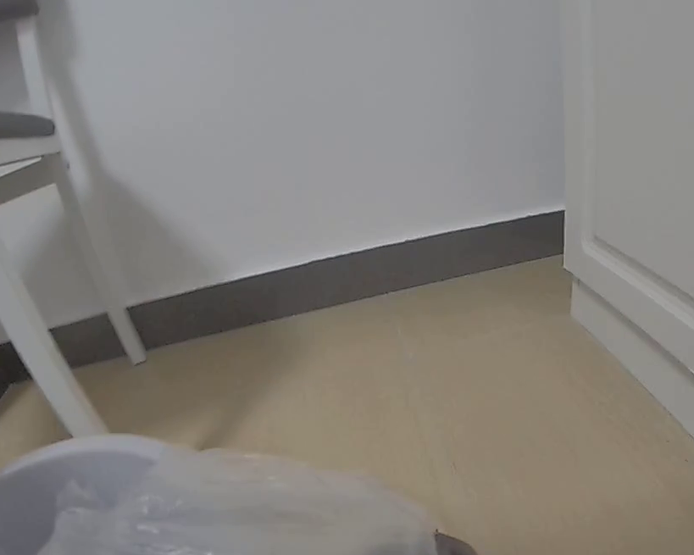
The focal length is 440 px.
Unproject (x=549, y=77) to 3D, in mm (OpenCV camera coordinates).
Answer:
(342, -357, 677)

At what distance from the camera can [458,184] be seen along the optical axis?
2.436ft

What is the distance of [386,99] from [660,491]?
0.65 metres

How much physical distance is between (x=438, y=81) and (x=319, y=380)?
1.647 feet

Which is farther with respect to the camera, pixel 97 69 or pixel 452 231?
pixel 452 231

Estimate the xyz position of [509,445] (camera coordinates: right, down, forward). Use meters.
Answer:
(0.176, 0.184, 0.434)

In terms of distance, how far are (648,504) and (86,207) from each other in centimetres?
87.9

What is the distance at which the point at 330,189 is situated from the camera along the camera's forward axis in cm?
72.5

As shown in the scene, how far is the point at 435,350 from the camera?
626 mm

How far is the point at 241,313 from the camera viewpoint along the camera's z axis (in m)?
0.79

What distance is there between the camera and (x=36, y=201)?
0.67 meters

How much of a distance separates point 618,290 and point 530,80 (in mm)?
418

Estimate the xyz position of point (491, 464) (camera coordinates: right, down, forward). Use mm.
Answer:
(149, 198, 417)

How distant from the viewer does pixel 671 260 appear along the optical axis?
1.170ft

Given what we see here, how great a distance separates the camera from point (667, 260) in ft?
1.19

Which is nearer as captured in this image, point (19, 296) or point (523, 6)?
point (19, 296)

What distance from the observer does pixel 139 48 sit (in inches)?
23.71

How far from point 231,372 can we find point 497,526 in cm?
46.6

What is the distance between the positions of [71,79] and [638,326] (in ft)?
2.87

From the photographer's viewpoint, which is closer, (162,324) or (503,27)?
(503,27)

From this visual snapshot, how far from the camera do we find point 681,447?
14.21 inches

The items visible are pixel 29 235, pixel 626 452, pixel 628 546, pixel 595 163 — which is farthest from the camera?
pixel 29 235

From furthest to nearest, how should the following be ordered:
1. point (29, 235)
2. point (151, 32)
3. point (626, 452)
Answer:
point (29, 235) → point (151, 32) → point (626, 452)
